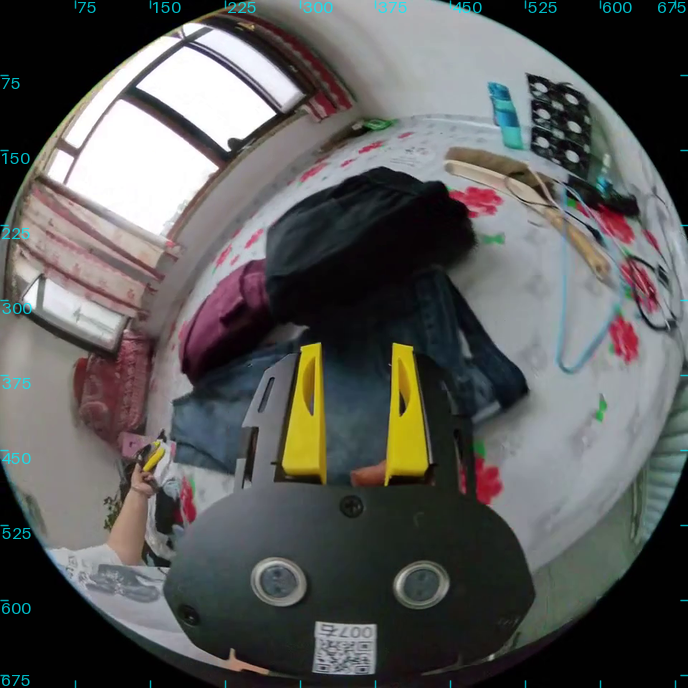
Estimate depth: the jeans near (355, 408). 31.7 cm.
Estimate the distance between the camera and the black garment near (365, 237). 28.3 cm.
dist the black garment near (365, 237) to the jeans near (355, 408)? 27.1 cm.
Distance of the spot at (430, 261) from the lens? 32.3 cm.
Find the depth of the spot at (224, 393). 52.1 cm.
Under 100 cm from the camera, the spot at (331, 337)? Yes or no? Yes.
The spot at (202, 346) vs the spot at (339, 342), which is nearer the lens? The spot at (339, 342).
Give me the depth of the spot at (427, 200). 25.7 cm.
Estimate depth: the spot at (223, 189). 107.7 cm.
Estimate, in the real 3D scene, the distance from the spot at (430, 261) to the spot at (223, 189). 169.5 cm.
